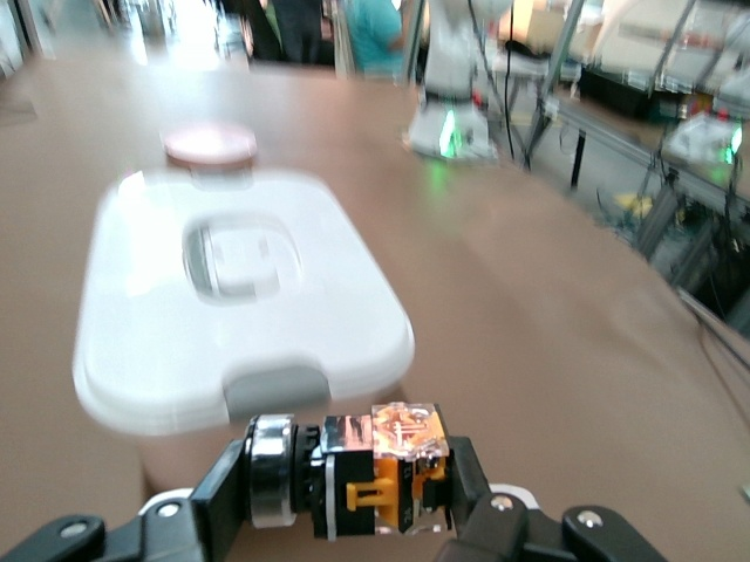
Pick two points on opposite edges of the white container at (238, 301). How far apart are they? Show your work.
Real size ≈ 26.9 cm
Edges: (74, 372), (358, 235)
Size in the image = √((358 − 74)² + (372 − 235)²) = 315 px
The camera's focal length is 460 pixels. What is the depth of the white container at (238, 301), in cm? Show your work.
Distance from the camera = focal length × real size ÷ size in the image = 460 × 26.9 ÷ 315 = 39.3 cm
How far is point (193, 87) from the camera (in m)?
1.279
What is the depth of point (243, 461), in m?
0.145
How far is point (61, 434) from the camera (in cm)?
40.8
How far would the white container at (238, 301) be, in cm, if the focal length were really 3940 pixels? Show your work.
Distance from the camera = focal length × real size ÷ size in the image = 3940 × 26.9 ÷ 315 = 336.5 cm
